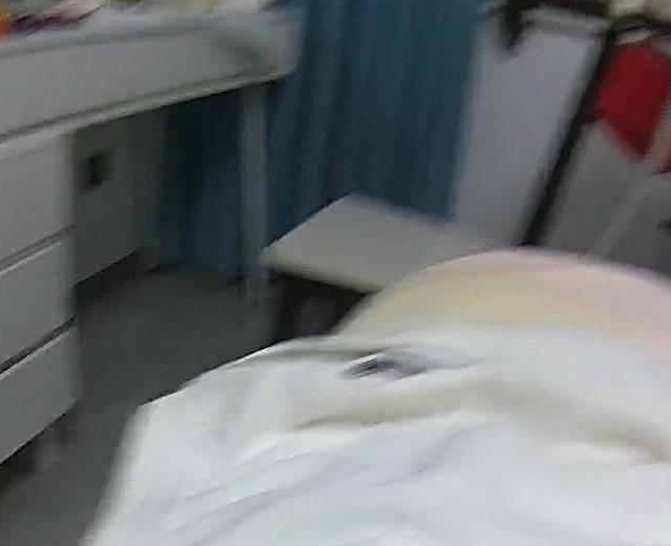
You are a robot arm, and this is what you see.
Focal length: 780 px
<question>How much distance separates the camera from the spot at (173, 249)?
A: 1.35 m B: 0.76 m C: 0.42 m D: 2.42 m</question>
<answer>D</answer>
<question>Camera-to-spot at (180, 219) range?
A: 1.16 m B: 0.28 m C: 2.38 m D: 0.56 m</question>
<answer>C</answer>
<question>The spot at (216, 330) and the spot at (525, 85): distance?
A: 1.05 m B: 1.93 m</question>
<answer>A</answer>
